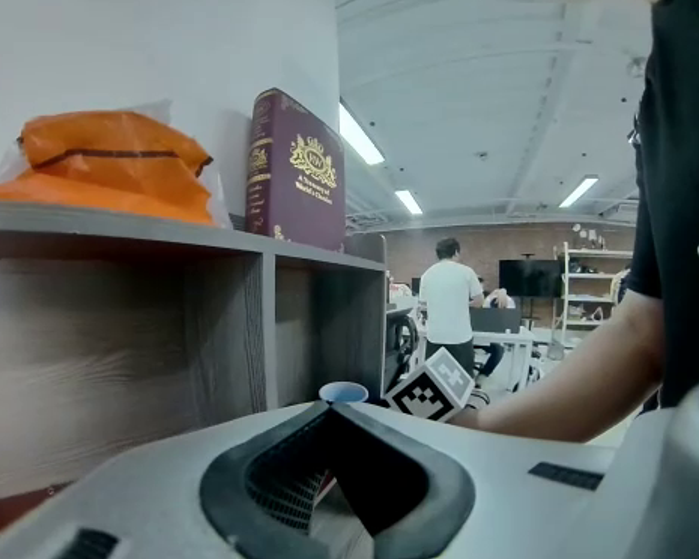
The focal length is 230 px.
**What's the distance to the surface at (525, 196) from the camera position in m?**
3.50

**The maroon book @ (293, 188) is how far from the camera in m?**
0.27

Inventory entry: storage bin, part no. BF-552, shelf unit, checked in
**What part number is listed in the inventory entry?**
The part number listed is BF-552.

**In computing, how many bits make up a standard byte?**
Eight bits

**How far from the camera would you say the surface at (484, 215) is in m?**
4.09

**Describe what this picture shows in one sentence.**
A gripper's view of an office-like room shows a grey wooden shelf with items on top, a person's arm on the right, and someone in a white shirt standing in the background.

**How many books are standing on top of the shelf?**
Just one

**Need depth of the surface at (462, 197) from the camera. Use m.**
3.90

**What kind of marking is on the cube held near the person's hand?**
It has a black-and-white blocky pattern like a square fiducial marker.

